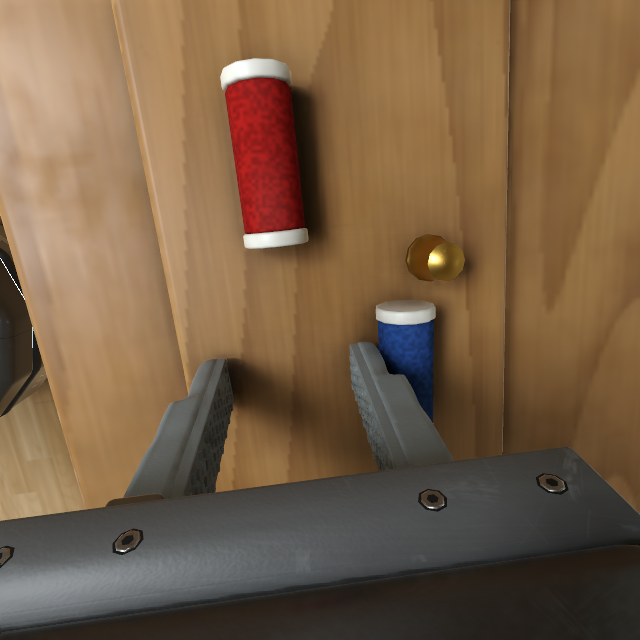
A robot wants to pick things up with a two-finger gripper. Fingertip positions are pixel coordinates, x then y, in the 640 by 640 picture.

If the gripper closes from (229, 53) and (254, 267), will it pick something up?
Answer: Yes

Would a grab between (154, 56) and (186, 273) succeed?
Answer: No

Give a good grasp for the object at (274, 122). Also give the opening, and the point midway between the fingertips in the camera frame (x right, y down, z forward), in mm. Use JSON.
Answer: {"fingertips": [[204, 171], [328, 158]], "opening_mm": 44, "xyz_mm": [-19, -55, 142]}

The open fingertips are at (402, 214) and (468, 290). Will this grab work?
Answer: Yes

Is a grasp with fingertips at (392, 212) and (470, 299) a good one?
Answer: Yes

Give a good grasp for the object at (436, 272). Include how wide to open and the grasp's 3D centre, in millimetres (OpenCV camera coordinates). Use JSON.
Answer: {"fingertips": [[387, 245], [474, 266]], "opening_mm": 37, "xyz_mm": [44, -25, 156]}

